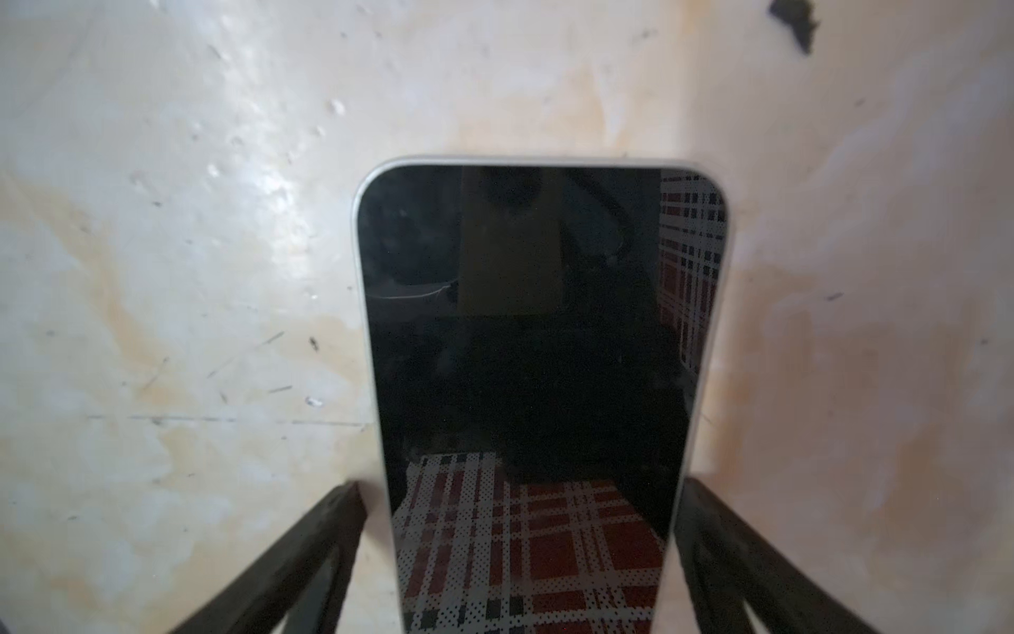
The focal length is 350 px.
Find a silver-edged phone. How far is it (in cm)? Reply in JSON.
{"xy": [537, 330], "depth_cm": 8.1}
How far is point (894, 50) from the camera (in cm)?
6.4
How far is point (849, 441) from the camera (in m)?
0.093
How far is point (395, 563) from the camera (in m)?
0.103
